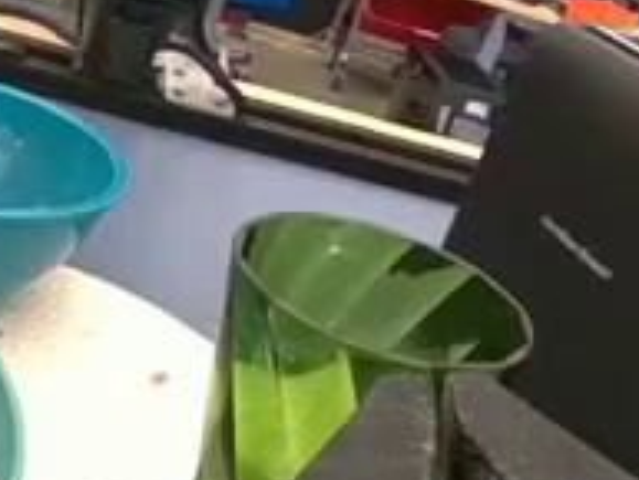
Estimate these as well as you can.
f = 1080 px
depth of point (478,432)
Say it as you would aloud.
Nine centimetres
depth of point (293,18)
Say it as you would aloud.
Four hundred seven centimetres
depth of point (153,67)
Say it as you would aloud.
Seventy-four centimetres
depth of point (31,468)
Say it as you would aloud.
Thirty-five centimetres
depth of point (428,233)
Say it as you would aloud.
Seventy-one centimetres
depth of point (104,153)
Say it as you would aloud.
Forty-seven centimetres
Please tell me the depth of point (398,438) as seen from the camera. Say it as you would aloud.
Nine centimetres
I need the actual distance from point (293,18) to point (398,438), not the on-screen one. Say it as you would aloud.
Four hundred eight centimetres
